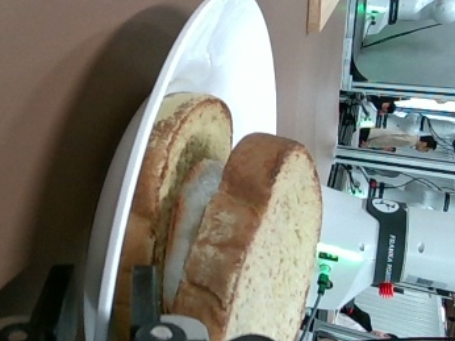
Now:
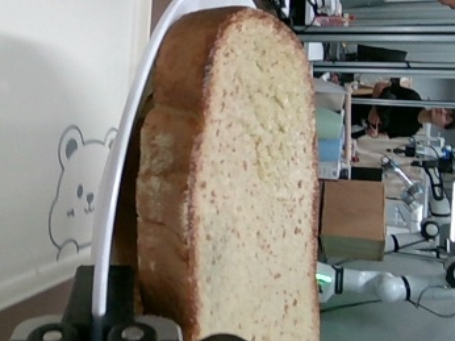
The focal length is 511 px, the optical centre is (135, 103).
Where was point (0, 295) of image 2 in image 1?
out of view
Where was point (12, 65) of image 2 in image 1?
out of view
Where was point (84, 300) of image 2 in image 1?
on the gripper
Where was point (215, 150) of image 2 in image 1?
moved
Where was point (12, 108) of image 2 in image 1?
out of view
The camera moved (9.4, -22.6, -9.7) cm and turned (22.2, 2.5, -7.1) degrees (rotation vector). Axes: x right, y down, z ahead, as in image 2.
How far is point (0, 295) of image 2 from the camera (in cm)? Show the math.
Same point in image 1: out of view, so can't triangulate
Estimated depth ≈ 31.3 cm
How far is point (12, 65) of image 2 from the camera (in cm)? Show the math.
Same point in image 1: out of view, so can't triangulate
Estimated depth ≈ 31.4 cm
